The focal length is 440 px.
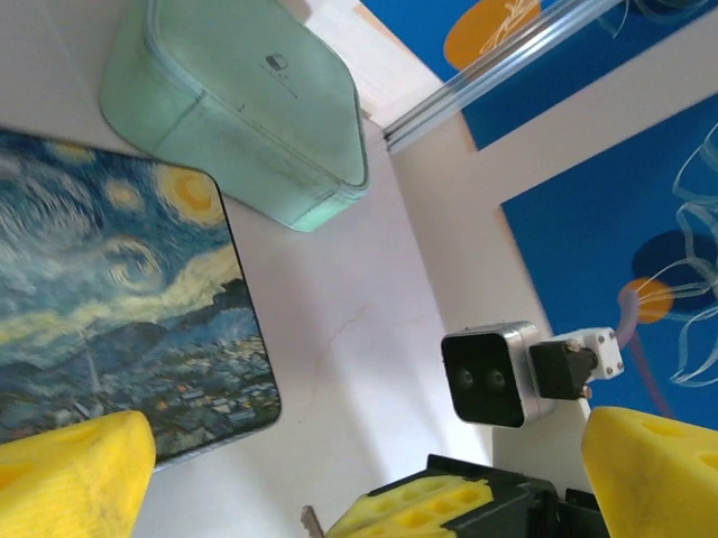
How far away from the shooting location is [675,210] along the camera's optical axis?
593 millimetres

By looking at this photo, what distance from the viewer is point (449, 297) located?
0.774m

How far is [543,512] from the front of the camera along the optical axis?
160mm

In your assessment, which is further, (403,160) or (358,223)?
(403,160)

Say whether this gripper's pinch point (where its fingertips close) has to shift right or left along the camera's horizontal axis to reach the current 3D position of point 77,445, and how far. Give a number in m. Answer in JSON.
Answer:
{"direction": "left", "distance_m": 0.050}

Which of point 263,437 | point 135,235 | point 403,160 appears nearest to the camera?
point 135,235

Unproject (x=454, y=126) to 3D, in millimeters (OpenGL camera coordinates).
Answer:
(178, 266, -823)

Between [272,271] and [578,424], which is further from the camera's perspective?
[272,271]

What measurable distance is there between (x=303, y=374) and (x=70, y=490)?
350 mm

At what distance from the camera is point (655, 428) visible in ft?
0.257

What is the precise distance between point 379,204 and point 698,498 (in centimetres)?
63.7

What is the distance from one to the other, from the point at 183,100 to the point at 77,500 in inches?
12.75

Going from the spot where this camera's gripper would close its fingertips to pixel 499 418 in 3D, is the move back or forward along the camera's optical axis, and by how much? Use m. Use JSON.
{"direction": "forward", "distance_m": 0.095}

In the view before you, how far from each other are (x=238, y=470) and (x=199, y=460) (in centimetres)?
3.3

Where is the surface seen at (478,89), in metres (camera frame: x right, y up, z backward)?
(0.214, 0.323, -0.790)

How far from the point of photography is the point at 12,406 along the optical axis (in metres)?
0.171

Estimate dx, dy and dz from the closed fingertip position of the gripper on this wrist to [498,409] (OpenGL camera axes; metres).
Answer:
(0.058, -0.026, -0.095)

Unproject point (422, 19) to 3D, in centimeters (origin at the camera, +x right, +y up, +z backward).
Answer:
(9.6, 38.0, -66.8)

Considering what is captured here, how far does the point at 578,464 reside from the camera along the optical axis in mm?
174

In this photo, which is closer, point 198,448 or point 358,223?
point 198,448

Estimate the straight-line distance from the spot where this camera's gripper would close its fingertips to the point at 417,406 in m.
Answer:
0.471

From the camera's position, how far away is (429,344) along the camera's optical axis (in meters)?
0.623

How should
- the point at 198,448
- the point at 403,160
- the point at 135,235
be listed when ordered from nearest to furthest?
the point at 198,448
the point at 135,235
the point at 403,160

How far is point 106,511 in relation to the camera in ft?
0.259

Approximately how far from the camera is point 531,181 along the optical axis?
28.38 inches

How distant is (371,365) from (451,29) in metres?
0.546

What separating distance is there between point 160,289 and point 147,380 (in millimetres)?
51
